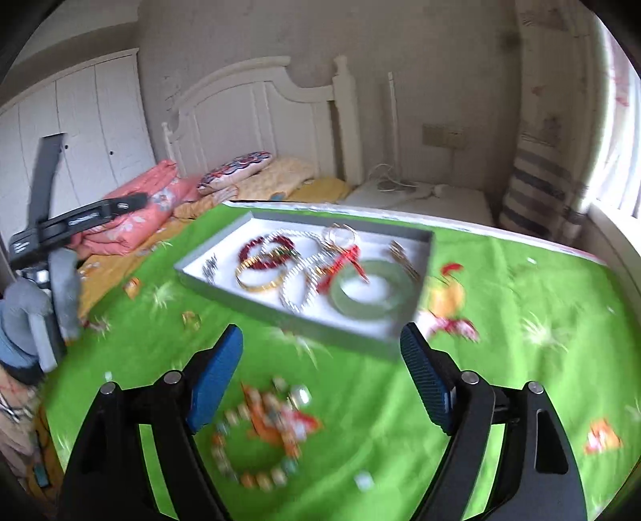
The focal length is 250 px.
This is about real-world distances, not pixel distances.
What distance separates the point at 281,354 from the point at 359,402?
0.080 m

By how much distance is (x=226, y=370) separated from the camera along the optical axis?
8.8cm

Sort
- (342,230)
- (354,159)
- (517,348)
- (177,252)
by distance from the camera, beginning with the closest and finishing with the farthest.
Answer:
(517,348), (342,230), (177,252), (354,159)

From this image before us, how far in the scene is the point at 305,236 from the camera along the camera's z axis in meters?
0.354

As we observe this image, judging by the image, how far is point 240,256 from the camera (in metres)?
0.325

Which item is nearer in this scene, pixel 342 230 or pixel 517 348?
pixel 517 348

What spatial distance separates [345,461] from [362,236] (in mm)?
264

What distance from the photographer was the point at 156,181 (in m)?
0.975

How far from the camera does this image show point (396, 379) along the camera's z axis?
6.59 inches

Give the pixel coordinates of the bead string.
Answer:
(256, 437)

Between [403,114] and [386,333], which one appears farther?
[403,114]

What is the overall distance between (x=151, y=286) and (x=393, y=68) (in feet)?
3.409

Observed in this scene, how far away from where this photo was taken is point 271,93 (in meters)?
0.955

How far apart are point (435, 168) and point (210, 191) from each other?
3.141ft

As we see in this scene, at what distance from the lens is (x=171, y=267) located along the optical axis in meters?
0.346

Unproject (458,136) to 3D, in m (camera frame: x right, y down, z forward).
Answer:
(0.524, -0.496, 0.750)

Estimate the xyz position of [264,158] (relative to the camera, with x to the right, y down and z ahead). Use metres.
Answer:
(-0.254, -0.470, 0.999)

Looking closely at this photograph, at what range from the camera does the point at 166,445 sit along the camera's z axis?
4.0cm
